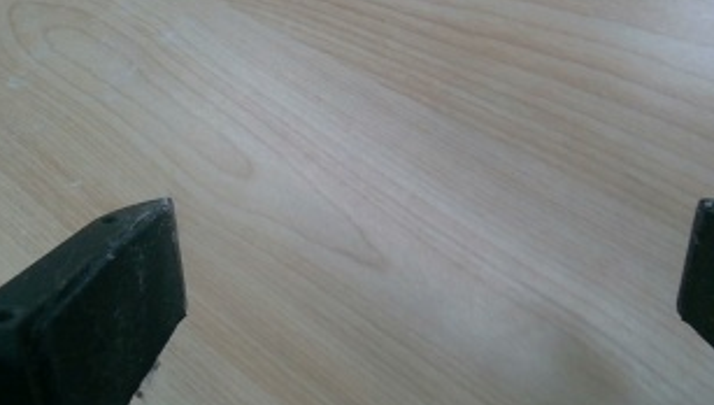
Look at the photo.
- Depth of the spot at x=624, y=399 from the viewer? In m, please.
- 0.112 m.
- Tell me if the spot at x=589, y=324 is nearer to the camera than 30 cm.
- Yes.
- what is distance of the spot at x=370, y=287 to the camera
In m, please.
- 0.132 m.
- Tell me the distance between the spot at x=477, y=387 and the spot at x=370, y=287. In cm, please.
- 3.6 cm.
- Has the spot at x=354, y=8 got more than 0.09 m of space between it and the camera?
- Yes.
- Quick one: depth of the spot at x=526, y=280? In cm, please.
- 12.7 cm.
